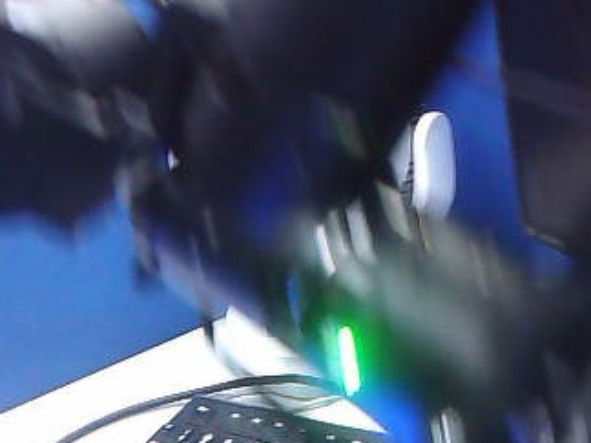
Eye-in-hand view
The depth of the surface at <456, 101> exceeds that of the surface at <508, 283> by 61.5 centimetres.
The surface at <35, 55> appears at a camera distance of 20.9 centimetres.
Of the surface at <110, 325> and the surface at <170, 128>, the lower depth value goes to the surface at <170, 128>.
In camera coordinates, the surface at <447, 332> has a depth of 19.3 centimetres.
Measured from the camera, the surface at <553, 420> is 19.6 centimetres away.
